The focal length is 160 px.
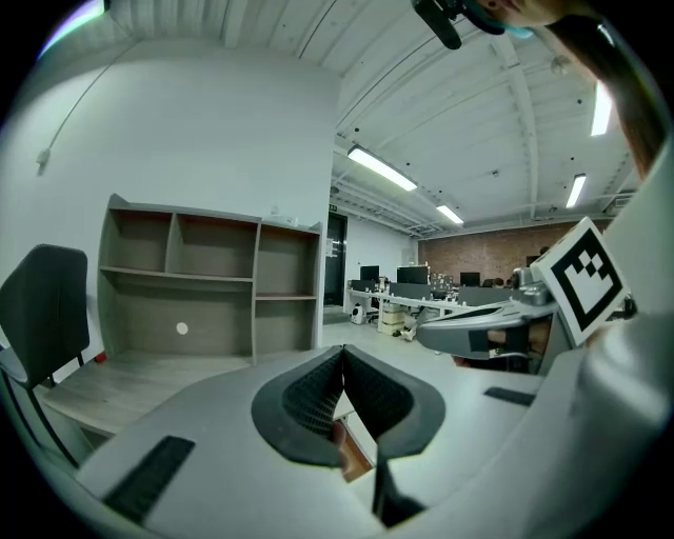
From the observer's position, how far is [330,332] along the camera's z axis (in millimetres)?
2813

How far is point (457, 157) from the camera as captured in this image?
5.753 ft

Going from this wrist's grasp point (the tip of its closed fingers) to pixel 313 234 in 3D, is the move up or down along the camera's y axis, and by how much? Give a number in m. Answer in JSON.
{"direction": "up", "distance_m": 0.199}

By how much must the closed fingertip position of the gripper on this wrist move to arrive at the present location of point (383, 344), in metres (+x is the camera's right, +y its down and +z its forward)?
(0.687, 1.162, 2.209)

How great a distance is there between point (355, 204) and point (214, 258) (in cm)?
358.9

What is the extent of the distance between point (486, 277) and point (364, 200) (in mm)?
3916

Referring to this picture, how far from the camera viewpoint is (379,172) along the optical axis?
1.83m

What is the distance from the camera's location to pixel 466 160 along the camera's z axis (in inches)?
69.32

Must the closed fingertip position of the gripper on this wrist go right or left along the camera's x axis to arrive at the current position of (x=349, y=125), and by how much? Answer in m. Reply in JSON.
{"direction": "right", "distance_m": 0.104}

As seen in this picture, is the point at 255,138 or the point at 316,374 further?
the point at 255,138

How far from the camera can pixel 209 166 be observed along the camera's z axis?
1.689 ft

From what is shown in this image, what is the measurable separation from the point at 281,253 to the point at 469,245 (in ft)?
17.18

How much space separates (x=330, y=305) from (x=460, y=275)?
370.3 centimetres

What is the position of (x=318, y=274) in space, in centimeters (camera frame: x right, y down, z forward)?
(-9.1, 2.6, 67.4)

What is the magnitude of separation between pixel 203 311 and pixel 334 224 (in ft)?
11.85

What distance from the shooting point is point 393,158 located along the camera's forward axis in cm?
207.3

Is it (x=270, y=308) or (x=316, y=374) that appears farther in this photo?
(x=270, y=308)

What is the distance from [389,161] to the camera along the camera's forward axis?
2149 millimetres

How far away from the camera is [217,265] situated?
1.817 feet

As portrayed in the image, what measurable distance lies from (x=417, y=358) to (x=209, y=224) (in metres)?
2.47

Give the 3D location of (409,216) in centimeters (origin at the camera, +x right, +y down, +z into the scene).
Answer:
(179.1, -134.2, 381.1)

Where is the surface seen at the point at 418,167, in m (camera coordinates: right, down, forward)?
(1.285, -1.640, 2.188)

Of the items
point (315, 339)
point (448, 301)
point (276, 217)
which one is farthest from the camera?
point (448, 301)

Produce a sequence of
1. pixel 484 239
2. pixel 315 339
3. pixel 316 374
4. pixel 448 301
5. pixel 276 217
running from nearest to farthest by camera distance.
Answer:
pixel 316 374 < pixel 276 217 < pixel 315 339 < pixel 448 301 < pixel 484 239

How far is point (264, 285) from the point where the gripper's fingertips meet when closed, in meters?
0.64

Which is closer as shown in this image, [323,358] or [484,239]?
[323,358]

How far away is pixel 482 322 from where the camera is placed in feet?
0.33
